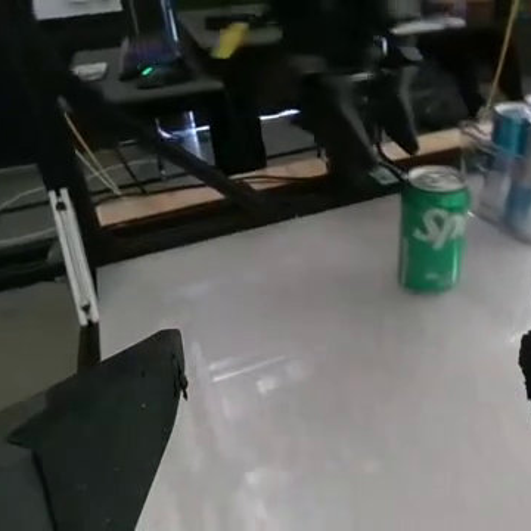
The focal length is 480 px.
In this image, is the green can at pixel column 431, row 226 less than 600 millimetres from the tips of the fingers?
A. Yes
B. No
A. Yes

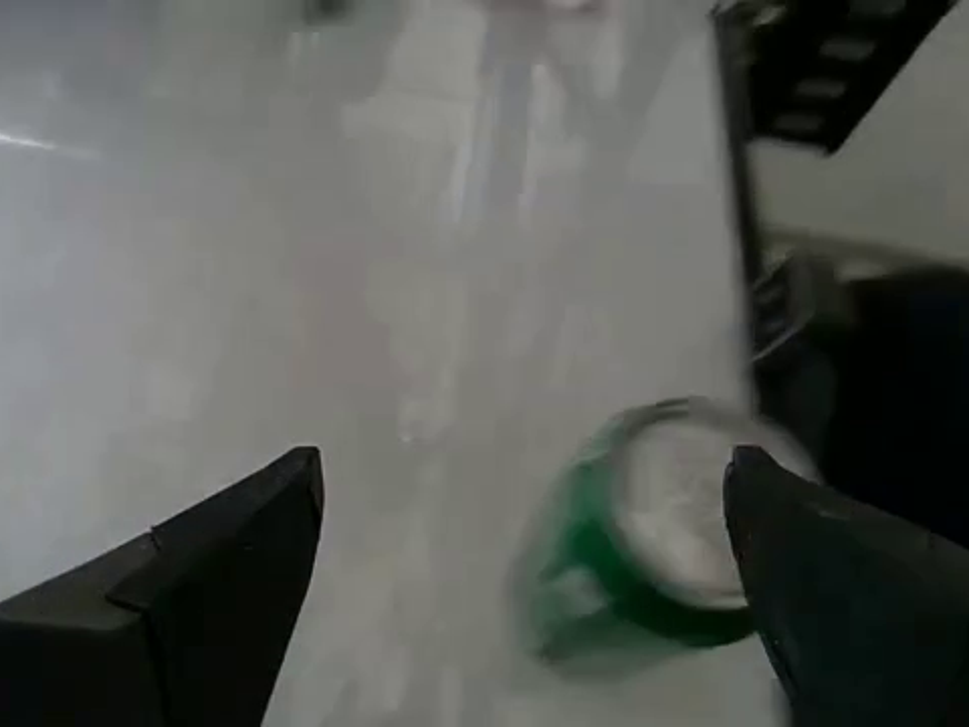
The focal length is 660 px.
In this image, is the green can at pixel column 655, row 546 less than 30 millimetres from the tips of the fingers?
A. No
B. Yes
A. No

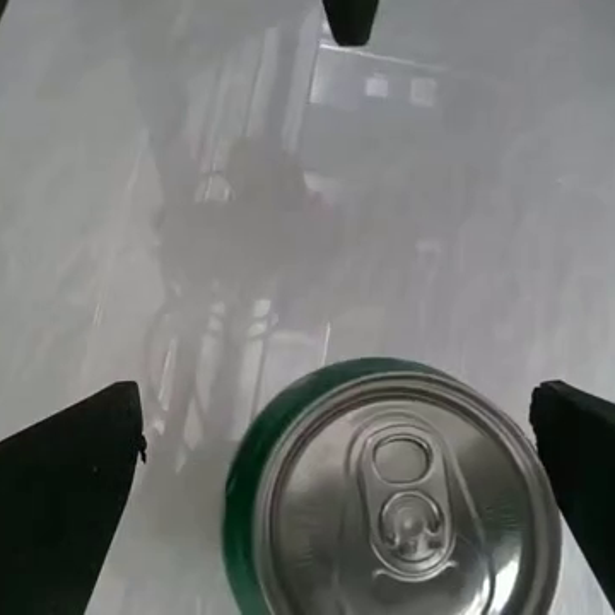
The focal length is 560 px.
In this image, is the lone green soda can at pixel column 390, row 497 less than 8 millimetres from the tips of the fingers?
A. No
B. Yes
A. No

